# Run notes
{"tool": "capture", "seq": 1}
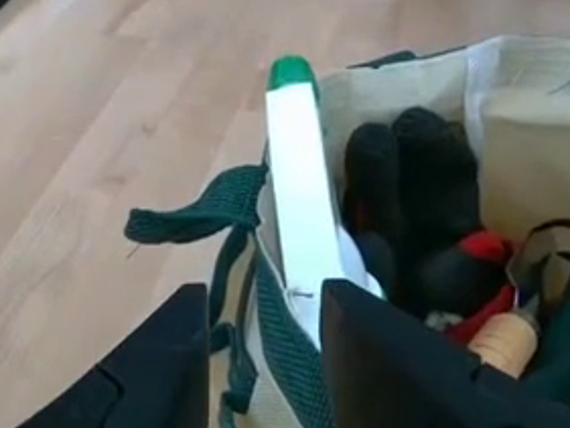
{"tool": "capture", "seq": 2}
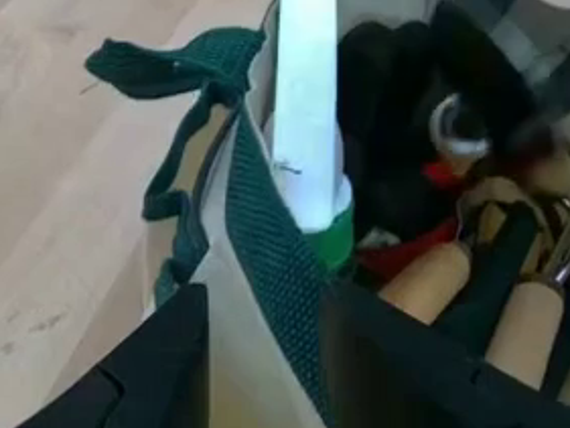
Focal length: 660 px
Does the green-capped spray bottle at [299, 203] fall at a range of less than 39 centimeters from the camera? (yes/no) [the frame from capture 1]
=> yes
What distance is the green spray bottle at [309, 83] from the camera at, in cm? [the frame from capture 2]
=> About 14.9 centimeters from the camera.
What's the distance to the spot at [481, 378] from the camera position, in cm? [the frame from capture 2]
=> 7.4 centimeters from the camera.
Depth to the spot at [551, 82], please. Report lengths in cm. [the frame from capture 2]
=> Roughly 18.5 centimeters.
